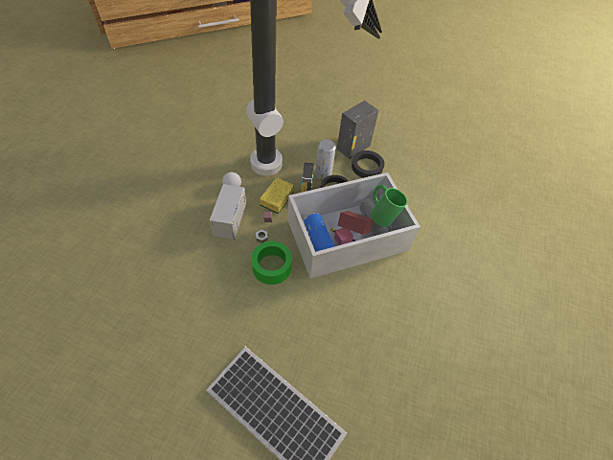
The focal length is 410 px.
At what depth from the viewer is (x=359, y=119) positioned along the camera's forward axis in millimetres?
1248

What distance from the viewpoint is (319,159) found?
1234 millimetres

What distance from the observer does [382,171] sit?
52.41 inches

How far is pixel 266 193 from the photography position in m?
1.22

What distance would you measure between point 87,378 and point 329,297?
1.975 feet

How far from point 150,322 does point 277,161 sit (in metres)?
0.60

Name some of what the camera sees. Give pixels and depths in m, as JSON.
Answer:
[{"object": "mug", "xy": [385, 208], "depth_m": 1.066}, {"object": "sponge", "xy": [277, 195], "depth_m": 1.216}, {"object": "keyboard", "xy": [275, 410], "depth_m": 0.900}, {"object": "box", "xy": [228, 212], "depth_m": 1.120}]

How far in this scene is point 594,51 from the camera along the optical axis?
1.82 meters

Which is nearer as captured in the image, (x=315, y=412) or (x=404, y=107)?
(x=315, y=412)

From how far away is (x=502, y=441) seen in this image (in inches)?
35.50

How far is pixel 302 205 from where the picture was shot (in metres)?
1.15

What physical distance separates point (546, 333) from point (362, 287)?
1.582 feet

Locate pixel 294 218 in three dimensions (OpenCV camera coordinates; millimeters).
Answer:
(-33, -30, 1110)

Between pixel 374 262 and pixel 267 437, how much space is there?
1.717 ft

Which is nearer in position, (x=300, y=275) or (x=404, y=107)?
(x=300, y=275)

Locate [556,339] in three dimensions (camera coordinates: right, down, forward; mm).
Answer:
(637, 280, 1042)

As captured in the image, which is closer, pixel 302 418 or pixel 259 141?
pixel 302 418

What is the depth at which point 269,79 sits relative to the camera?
40.87 inches
